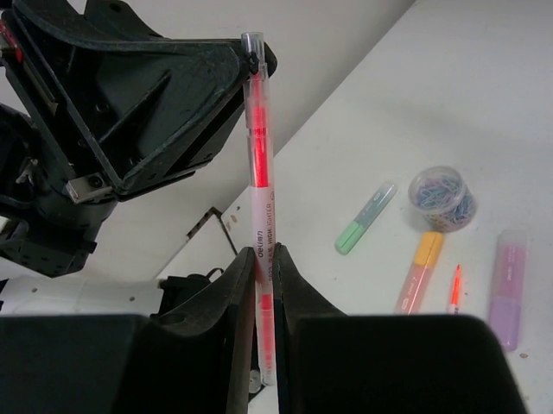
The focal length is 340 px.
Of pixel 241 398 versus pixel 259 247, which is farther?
pixel 259 247

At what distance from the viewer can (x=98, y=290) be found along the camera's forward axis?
0.421 m

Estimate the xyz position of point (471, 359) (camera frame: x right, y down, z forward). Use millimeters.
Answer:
(19, 15, 33)

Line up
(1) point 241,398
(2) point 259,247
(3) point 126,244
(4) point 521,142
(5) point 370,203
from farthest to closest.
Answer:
(3) point 126,244, (5) point 370,203, (4) point 521,142, (2) point 259,247, (1) point 241,398

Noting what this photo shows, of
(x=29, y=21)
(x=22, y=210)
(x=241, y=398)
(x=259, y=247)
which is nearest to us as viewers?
(x=241, y=398)

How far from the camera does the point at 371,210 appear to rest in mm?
466

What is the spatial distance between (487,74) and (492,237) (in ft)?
0.811

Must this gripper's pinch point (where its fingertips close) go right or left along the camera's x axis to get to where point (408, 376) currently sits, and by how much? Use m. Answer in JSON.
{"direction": "right", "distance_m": 0.017}

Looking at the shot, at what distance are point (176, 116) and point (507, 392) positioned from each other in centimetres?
13.7

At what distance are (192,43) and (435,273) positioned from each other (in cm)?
35.1

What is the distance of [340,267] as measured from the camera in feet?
1.529

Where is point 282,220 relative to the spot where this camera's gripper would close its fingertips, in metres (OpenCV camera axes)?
(0.012, 0.000, 0.447)

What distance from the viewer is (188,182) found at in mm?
722

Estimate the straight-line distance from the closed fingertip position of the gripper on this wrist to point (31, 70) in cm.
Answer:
13.9

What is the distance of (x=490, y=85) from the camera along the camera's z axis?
0.450m

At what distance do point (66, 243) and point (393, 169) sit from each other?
408 mm

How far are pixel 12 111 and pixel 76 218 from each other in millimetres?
77

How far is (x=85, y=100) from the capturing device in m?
0.156

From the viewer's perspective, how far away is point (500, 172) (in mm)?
383

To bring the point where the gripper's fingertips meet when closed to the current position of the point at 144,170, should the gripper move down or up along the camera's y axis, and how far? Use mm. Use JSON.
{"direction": "up", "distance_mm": 36}

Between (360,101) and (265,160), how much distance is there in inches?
21.45

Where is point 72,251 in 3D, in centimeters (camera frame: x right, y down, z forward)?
(-15.4, 3.2, 25.4)

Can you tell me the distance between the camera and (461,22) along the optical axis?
1.788 ft

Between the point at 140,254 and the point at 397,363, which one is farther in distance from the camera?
the point at 140,254

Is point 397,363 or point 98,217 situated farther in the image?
point 98,217

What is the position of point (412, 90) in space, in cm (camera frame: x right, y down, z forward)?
(21.5, -19.1, 54.3)

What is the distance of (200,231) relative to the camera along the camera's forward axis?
2.485ft
